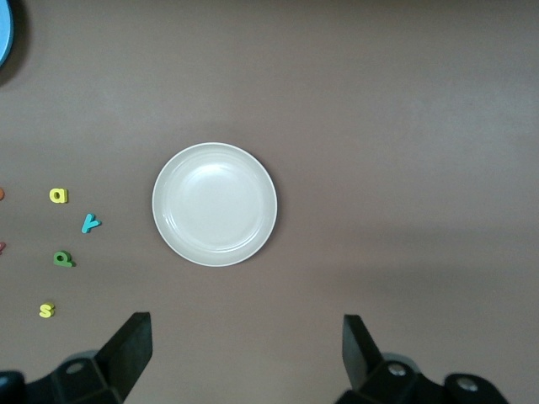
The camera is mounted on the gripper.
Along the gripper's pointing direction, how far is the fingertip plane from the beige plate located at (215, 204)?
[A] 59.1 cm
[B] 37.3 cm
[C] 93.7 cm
B
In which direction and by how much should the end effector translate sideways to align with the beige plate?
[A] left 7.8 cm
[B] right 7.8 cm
A
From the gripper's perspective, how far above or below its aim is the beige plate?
up 1.5 cm
